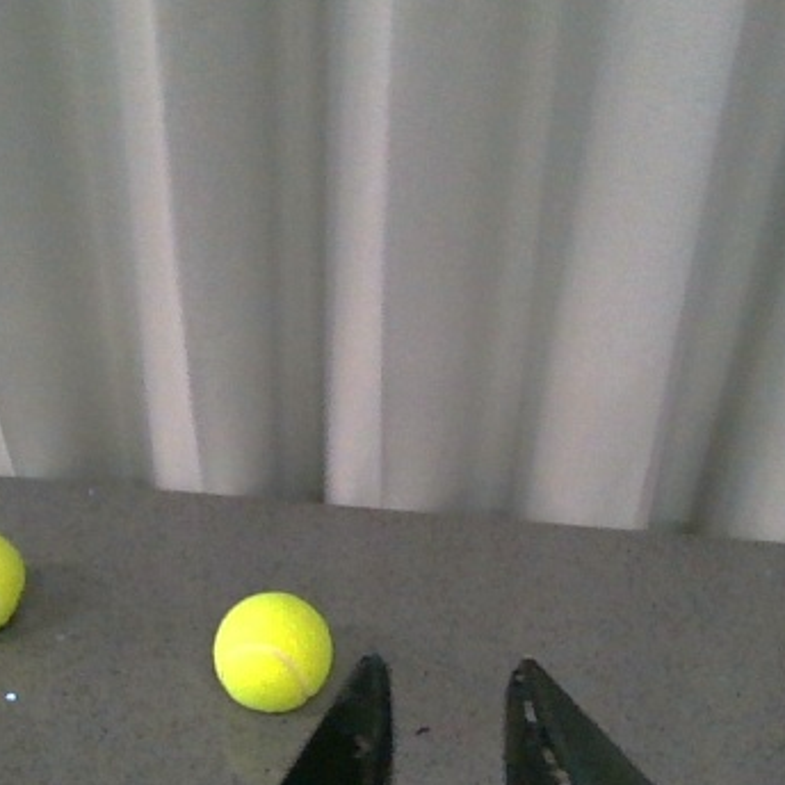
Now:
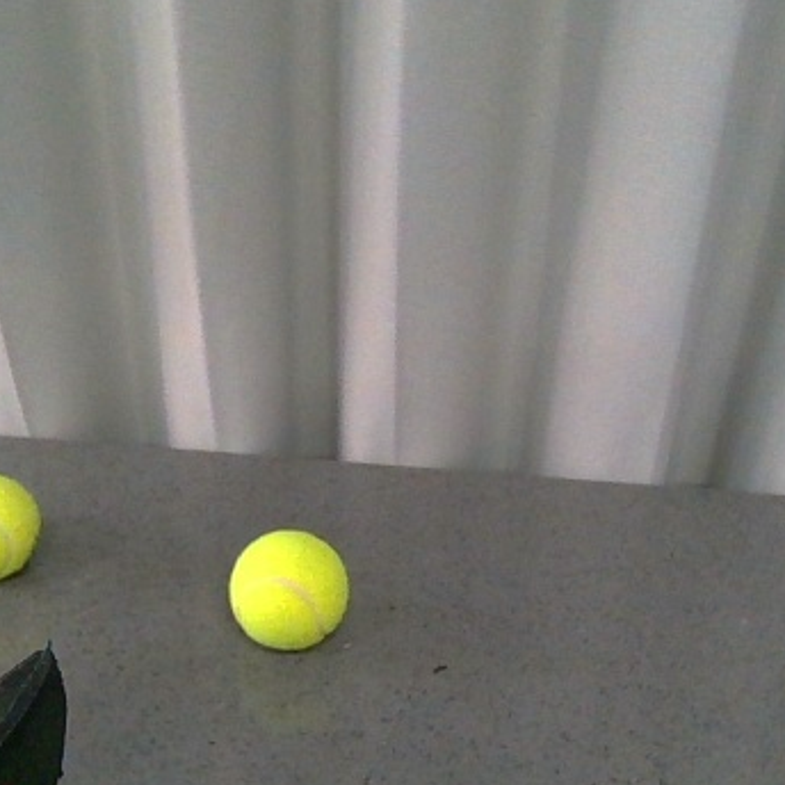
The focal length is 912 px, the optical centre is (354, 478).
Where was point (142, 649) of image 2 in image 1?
[127, 709]
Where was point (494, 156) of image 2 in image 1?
[480, 208]
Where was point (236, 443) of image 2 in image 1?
[222, 483]
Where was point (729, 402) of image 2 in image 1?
[712, 447]
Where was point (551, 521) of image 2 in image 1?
[534, 569]
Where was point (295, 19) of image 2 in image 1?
[282, 71]
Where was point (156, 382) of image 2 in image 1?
[142, 421]
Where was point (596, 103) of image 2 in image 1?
[583, 159]
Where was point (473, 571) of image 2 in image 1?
[456, 624]
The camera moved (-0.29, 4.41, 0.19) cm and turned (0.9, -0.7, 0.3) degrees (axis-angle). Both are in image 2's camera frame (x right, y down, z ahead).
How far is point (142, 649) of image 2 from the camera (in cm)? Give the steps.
Match in image 1: (127, 709)
Lens distortion: small
With the camera's turn undone = (127, 709) rotated by (-0.9, 0.7, -0.3) degrees = (139, 725)
Parallax in y = 725 - 649 = 76 px
Pixels from centre = 725 - 478 = 247 px
Depth = (focal length * move down - pixels from centre * move ahead) / parallax = (912 * 4.41 - 247 * 0.19) / 76 = (4021.92 - 46.93) / 76 = 3974.99 / 76 = 52.3 cm
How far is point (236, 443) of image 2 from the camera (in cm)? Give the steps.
Match in image 1: (222, 483)
Lens distortion: small
With the camera's turn undone = (222, 483) rotated by (-0.9, 0.7, -0.3) degrees = (233, 498)
Parallax in y = 498 - 443 = 55 px
Pixels from centre = 498 - 478 = 20 px
Depth = (focal length * move down - pixels from centre * move ahead) / parallax = (912 * 4.41 - 20 * 0.19) / 55 = (4021.92 - 3.8) / 55 = 4018.12 / 55 = 73.1 cm
